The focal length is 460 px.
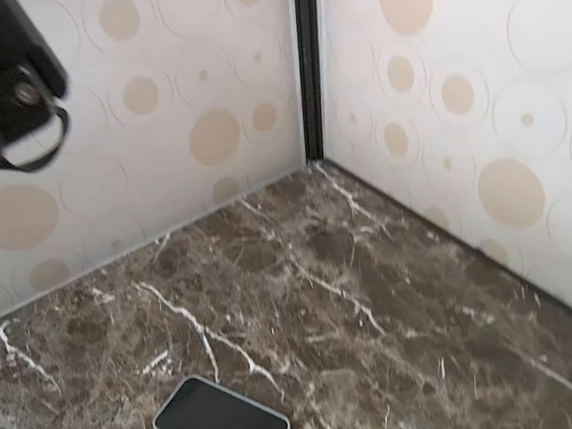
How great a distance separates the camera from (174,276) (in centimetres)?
73.4

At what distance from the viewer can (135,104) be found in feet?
2.472

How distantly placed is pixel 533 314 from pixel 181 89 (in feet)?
2.074

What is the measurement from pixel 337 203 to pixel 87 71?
447 millimetres

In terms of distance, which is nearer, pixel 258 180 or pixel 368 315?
pixel 368 315

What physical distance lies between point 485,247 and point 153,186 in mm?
575

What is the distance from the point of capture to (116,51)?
704 mm

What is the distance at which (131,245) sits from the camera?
0.858m

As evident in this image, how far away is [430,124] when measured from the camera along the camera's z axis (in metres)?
0.733

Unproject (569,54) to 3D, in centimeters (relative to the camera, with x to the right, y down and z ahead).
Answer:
(33.6, -17.7, 52.2)

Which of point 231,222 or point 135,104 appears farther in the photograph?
point 231,222

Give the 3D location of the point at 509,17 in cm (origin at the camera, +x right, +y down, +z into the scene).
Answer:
(28.3, -23.3, 56.2)

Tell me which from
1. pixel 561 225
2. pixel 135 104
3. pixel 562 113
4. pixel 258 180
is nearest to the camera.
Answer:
pixel 562 113

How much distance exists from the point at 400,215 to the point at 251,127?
332 mm

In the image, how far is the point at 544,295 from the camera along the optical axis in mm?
629

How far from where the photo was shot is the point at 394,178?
850 millimetres

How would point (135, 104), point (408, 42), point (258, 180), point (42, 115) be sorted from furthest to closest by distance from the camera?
point (258, 180) → point (135, 104) → point (408, 42) → point (42, 115)

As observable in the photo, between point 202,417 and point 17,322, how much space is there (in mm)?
332

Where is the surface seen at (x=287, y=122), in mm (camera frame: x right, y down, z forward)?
(8, -179, 955)

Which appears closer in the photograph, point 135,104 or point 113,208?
point 135,104

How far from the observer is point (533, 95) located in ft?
1.889

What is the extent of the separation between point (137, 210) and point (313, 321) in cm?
38.5

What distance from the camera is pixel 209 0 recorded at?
0.753 meters
